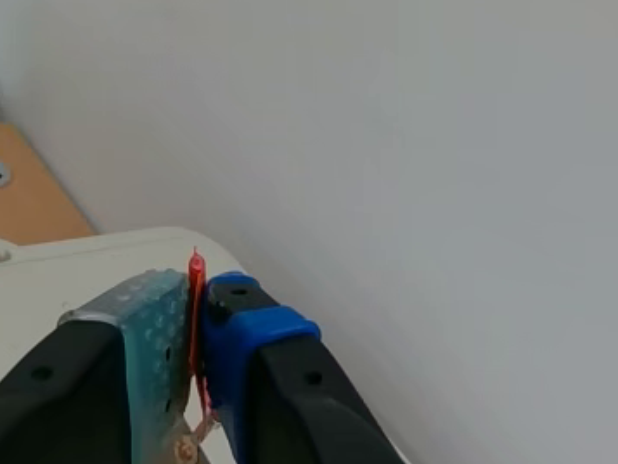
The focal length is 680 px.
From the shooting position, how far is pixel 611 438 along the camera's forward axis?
55.7cm

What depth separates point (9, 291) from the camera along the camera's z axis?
528 mm

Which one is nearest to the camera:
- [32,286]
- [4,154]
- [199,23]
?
[32,286]

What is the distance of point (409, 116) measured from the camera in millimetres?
635

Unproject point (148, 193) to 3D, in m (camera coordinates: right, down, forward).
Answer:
(-0.213, -0.051, 0.891)

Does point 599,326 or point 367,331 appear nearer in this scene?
point 599,326

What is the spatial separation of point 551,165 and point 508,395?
20.6 centimetres

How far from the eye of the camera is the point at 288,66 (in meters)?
0.713

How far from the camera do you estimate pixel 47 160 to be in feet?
3.403

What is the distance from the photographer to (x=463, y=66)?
1.952 ft

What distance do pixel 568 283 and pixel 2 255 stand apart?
0.471m

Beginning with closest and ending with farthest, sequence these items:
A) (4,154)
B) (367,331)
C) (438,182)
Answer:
(438,182) < (367,331) < (4,154)

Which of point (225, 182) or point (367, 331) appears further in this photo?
point (225, 182)

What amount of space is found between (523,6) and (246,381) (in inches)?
20.74

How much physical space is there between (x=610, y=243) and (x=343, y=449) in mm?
519

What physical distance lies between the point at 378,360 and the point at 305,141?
0.239 m

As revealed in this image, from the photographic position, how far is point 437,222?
633mm

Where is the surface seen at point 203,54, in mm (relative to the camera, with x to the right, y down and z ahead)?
(-122, -203, 788)

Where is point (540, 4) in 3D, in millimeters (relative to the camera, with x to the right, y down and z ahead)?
(178, -175, 548)

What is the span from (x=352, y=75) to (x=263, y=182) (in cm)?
16.1

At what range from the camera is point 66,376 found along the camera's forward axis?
0.084 metres

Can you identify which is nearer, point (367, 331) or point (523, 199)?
point (523, 199)

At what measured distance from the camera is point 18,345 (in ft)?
1.614
